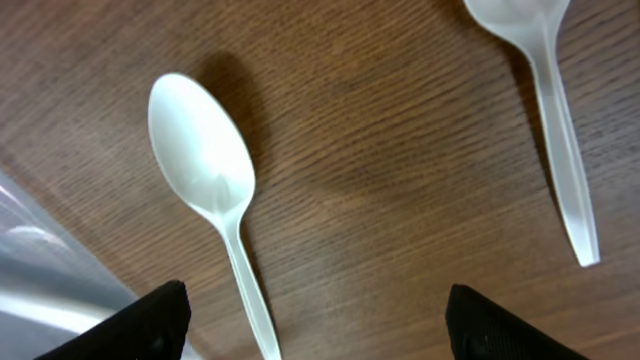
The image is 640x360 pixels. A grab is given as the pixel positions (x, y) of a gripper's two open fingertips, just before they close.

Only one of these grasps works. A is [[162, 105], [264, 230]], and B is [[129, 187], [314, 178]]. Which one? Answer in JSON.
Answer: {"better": "B", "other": "finger_hits_object"}

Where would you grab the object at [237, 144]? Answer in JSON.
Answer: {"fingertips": [[144, 180], [293, 162]]}

